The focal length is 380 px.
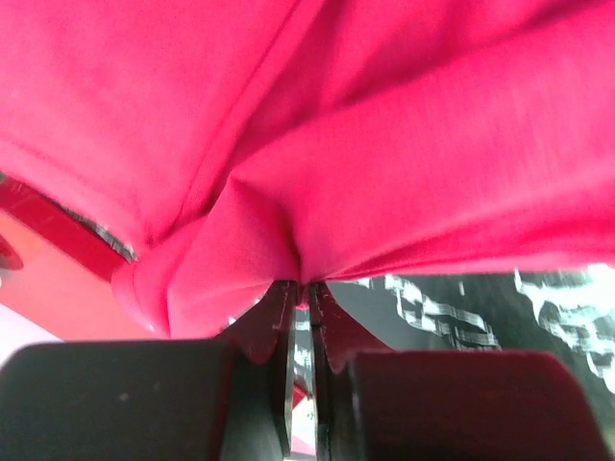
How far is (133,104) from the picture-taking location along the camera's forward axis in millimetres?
124

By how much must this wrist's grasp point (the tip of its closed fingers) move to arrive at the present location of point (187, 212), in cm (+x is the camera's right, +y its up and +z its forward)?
(-4.7, 2.8, 0.2)

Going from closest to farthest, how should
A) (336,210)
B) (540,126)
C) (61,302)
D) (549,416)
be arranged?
(549,416), (540,126), (336,210), (61,302)

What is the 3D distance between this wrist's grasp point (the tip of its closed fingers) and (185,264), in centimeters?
4.8

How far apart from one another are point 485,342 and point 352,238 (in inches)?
3.20

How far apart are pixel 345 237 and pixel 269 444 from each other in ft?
0.214

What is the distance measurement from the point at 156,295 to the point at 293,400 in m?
0.142

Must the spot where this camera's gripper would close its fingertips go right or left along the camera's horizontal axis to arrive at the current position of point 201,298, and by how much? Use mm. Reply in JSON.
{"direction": "left", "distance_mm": 41}

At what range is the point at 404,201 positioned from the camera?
105 millimetres

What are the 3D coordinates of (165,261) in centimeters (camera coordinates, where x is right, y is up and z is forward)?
(-6.2, -1.2, 16.2)

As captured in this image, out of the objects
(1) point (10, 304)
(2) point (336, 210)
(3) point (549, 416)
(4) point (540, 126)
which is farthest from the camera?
(1) point (10, 304)

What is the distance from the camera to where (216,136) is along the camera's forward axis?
0.123m

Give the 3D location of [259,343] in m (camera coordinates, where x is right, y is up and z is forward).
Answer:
(-0.010, -0.023, 0.078)

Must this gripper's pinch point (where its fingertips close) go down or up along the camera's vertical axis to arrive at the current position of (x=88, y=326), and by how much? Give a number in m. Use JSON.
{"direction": "down", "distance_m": 0.058}

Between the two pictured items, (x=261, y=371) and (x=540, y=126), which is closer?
(x=261, y=371)

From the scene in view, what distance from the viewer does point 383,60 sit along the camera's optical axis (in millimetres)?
92

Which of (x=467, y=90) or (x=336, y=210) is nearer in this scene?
(x=467, y=90)

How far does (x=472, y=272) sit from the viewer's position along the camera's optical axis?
13.0 cm

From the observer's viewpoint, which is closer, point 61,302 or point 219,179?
point 219,179

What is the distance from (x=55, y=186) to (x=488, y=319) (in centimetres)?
19.3

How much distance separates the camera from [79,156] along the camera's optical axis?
15.0 cm

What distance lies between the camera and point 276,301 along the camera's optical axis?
10.9 centimetres

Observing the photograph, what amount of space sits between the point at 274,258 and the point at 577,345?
0.117 meters

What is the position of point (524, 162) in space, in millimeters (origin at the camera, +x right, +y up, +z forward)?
(51, 17, 89)

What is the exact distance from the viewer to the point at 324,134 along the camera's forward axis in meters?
0.107

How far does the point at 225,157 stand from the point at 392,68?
63mm

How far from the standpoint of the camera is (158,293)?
0.162m
